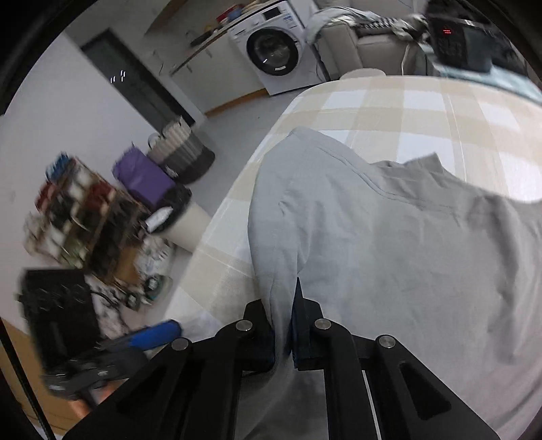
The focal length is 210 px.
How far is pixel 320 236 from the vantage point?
0.162 metres

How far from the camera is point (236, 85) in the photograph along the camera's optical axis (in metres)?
1.813

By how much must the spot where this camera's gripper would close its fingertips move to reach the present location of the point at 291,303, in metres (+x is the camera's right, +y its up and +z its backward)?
(0.004, 0.003, 0.034)

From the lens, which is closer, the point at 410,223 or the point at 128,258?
the point at 410,223

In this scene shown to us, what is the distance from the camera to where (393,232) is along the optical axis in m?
0.162

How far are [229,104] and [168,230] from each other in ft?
6.664

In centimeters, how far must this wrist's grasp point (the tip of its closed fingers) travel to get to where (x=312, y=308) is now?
4.0

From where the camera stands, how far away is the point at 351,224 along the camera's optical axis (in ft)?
0.561

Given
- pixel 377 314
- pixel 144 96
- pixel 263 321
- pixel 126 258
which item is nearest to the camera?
pixel 263 321

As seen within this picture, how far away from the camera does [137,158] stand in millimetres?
1216

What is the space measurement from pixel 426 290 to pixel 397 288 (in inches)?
1.02

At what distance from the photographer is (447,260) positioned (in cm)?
13.4

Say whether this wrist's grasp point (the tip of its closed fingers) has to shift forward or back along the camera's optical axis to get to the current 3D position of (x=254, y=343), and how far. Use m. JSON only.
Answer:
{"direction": "back", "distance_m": 0.057}

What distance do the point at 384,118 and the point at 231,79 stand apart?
7.309ft

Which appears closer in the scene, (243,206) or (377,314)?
(377,314)

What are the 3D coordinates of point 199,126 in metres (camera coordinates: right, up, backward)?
(-1.119, 1.494, -2.470)

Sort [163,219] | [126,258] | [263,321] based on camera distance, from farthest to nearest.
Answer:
[126,258] → [163,219] → [263,321]

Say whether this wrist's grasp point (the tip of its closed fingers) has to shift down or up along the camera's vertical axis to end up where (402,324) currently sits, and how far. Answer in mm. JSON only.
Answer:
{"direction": "down", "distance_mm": 33}

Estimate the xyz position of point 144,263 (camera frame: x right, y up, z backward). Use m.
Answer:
(-0.840, -0.187, -1.083)

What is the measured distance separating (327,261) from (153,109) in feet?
9.488

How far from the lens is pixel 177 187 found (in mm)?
888

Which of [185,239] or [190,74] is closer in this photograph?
[185,239]

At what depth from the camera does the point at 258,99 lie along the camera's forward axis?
6.578 ft

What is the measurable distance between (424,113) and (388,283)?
0.268m

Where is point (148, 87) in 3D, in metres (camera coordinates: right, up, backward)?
(-1.682, 1.870, -1.750)

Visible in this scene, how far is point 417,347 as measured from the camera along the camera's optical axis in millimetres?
115

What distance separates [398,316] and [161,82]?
312.6 centimetres
